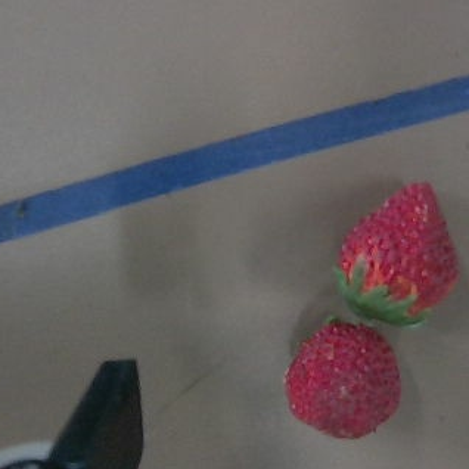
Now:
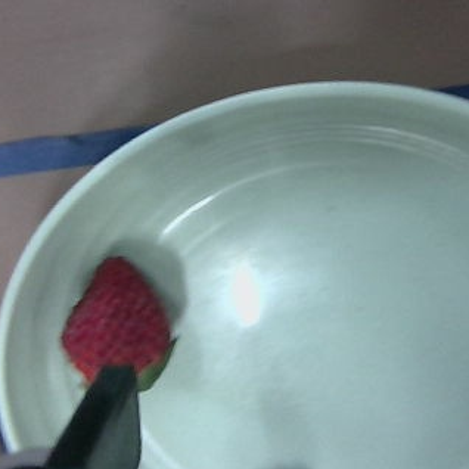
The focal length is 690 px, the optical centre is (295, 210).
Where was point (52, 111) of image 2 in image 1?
out of view
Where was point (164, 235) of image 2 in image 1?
out of view
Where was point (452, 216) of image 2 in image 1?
out of view
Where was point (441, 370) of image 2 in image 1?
out of view
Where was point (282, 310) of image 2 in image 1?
out of view
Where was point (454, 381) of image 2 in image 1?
out of view
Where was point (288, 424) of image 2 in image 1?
out of view
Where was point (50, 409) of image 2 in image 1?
out of view
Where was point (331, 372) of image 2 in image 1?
out of view
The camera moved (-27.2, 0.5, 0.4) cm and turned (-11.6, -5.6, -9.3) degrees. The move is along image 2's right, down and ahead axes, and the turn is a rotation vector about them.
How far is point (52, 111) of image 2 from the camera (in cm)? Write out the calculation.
In image 1: out of view, so can't triangulate
Depth by eye ≈ 19.4 cm
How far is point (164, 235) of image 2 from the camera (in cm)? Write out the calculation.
In image 1: out of view, so can't triangulate
Depth by eye ≈ 19.9 cm
